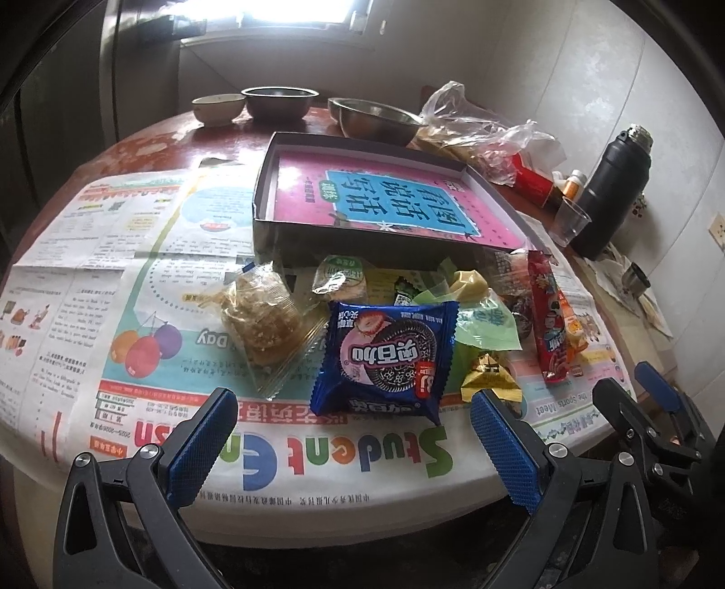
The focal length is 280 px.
**Give me the width of the blue cookie pack, please.**
0.068 meters

**What is the true 3D distance from the plastic cup @ x=570, y=219 to the small ceramic bowl @ x=217, y=109?**
0.648 meters

**depth check: the blue cookie pack vs the small ceramic bowl @ x=217, y=109, which is farther**
The small ceramic bowl

